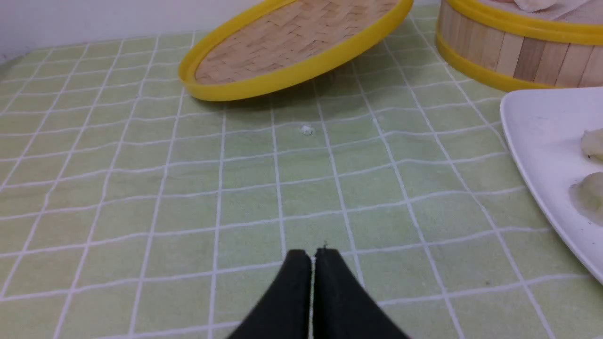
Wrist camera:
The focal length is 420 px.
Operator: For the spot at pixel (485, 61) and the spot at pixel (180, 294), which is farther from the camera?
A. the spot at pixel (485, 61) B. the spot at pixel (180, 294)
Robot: A.
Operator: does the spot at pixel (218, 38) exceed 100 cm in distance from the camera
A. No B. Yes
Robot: A.
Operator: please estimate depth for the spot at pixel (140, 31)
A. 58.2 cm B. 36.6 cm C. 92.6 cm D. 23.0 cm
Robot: A.
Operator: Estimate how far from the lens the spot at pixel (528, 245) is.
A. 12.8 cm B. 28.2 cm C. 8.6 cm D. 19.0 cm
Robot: B.
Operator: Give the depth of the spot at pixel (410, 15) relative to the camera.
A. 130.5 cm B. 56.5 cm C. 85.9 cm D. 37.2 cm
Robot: B.
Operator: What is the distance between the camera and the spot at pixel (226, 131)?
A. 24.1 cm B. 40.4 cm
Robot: B.
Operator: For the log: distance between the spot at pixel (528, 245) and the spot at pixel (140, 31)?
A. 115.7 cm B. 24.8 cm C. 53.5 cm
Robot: C.
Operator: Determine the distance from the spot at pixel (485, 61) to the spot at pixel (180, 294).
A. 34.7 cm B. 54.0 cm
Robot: A.
